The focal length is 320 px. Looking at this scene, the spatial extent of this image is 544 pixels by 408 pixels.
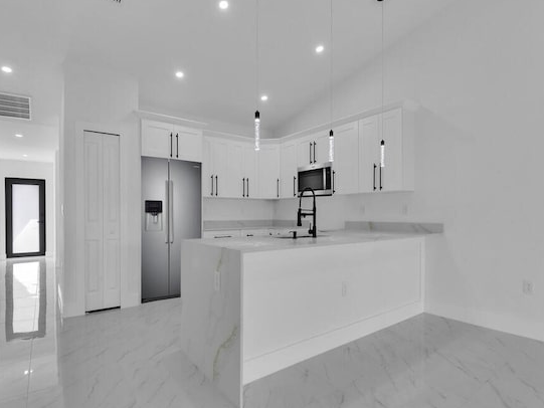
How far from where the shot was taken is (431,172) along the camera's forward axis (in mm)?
3821

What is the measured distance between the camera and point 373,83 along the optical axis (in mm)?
4432

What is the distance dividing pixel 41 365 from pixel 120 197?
1.99 metres

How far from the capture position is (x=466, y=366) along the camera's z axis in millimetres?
2437

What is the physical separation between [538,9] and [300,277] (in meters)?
3.36

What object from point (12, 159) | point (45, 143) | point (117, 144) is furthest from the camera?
point (12, 159)

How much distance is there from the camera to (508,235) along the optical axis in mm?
3293

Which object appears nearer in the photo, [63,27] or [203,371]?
[203,371]

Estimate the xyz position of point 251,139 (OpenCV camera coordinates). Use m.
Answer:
(-0.34, -1.06, 5.23)

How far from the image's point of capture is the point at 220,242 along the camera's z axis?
2.36 metres

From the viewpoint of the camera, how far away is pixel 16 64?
11.3ft

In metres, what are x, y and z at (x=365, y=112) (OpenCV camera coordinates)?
(1.14, -1.13, 4.03)

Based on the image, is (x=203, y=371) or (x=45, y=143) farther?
(x=45, y=143)

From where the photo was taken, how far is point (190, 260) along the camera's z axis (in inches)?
96.5

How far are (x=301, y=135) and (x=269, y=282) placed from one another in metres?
3.30

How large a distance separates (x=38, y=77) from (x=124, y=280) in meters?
2.68

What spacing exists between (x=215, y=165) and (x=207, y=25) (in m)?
1.96

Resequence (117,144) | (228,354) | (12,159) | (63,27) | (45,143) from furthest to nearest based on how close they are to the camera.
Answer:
1. (12,159)
2. (45,143)
3. (117,144)
4. (63,27)
5. (228,354)

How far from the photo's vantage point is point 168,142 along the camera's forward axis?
4133 millimetres

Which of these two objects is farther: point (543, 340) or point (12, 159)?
point (12, 159)

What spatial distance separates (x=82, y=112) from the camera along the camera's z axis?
356 cm

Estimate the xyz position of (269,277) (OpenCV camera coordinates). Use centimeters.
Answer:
(-2, 53, 223)

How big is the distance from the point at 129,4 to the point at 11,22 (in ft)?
3.50
